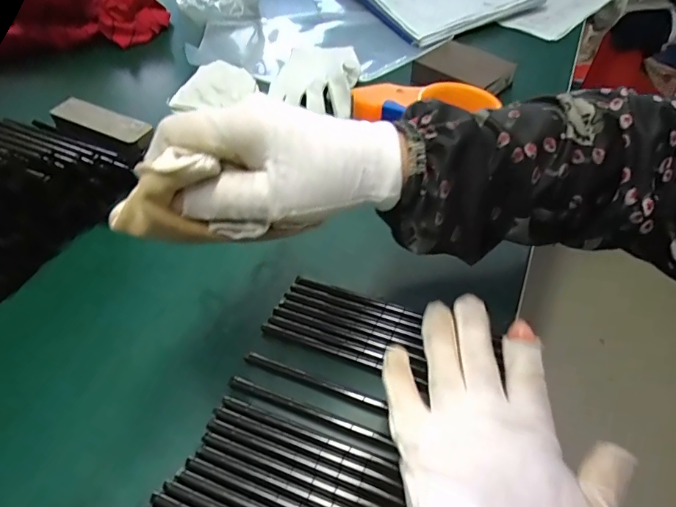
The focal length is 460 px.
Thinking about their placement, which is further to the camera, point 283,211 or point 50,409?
point 50,409

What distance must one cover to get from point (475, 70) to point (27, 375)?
1.773ft

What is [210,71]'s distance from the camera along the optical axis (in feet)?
1.72

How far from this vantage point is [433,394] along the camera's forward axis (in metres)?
0.24

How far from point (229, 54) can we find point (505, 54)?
40.8 centimetres

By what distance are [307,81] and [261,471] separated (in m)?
0.42

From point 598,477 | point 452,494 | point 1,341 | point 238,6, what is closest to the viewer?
point 452,494

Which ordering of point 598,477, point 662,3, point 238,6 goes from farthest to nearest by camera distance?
point 662,3
point 238,6
point 598,477

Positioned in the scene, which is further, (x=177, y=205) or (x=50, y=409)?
(x=50, y=409)

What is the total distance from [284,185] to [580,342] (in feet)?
1.75

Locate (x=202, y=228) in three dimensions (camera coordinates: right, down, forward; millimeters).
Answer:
(-66, -12, 223)

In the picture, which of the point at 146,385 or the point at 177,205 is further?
the point at 146,385

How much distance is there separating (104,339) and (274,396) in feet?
0.47

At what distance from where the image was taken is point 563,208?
0.26 metres

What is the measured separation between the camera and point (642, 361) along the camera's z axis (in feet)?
1.88

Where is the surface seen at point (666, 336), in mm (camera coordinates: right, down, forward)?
(396, 100, 551)

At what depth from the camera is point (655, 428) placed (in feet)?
1.92

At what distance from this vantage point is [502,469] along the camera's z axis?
19.8 cm

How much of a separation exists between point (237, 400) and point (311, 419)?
0.05 meters

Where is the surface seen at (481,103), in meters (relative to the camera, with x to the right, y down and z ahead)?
(0.142, -0.148, 0.453)

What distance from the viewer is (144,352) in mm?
335

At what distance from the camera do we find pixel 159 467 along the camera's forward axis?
27.6cm

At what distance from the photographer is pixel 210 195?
0.21 metres
